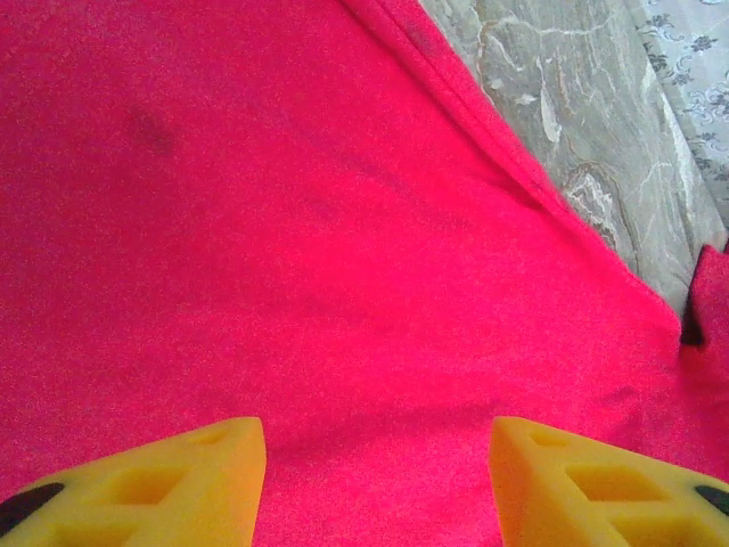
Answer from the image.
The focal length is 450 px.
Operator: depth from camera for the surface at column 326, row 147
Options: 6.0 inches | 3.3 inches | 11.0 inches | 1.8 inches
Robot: 6.0 inches
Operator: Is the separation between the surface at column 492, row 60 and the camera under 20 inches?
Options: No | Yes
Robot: Yes
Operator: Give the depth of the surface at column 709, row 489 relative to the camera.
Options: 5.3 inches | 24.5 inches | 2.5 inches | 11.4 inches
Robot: 2.5 inches
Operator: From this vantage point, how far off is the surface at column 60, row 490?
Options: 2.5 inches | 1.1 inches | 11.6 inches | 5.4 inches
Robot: 2.5 inches
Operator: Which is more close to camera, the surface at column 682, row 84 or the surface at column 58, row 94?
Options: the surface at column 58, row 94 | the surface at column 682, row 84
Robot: the surface at column 58, row 94
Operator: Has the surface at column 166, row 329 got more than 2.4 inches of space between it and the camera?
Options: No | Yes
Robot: Yes
